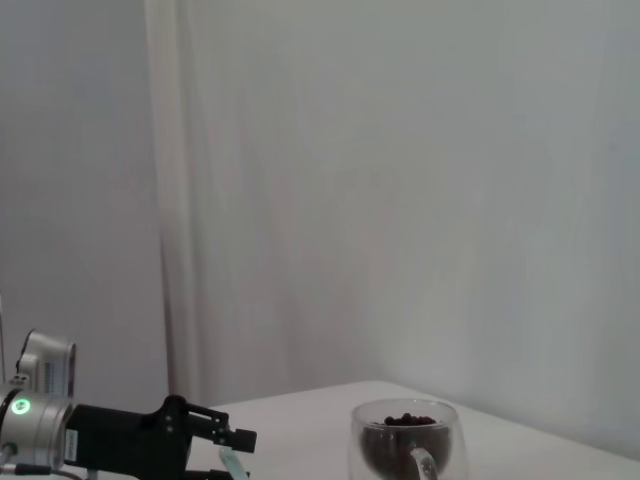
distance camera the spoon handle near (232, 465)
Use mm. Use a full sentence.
From the lens, the spoon handle near (232, 465) is about 485 millimeters away.
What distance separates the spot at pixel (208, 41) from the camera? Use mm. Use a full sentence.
From the viewpoint of this photo, the spot at pixel (208, 41) is 1307 millimeters away.
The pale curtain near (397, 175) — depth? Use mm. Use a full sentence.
The z-distance from the camera to the pale curtain near (397, 175) is 856 millimeters.
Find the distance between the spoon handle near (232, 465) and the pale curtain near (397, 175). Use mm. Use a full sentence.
Measured in 3D, the distance from the spoon handle near (232, 465) to the pale curtain near (397, 175) is 481 millimeters.
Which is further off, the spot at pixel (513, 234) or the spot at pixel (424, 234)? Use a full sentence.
Checking the spot at pixel (513, 234) against the spot at pixel (424, 234), the farther from the camera turns out to be the spot at pixel (424, 234).
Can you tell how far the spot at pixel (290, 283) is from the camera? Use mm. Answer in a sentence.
The distance between the camera and the spot at pixel (290, 283) comes out to 1139 millimeters.
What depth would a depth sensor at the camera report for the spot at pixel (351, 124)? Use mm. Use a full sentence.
The range from the camera to the spot at pixel (351, 124) is 928 millimeters.
